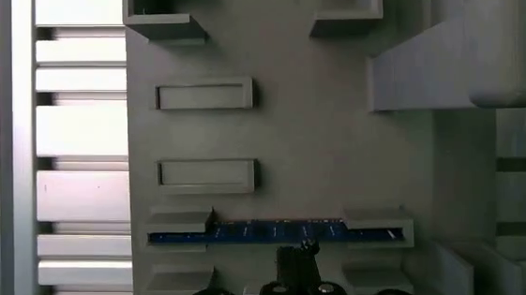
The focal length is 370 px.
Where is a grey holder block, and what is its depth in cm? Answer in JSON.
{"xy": [181, 176], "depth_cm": 21.0}
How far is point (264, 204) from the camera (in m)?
0.22
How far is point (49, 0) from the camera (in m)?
0.23
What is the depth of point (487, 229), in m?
0.22
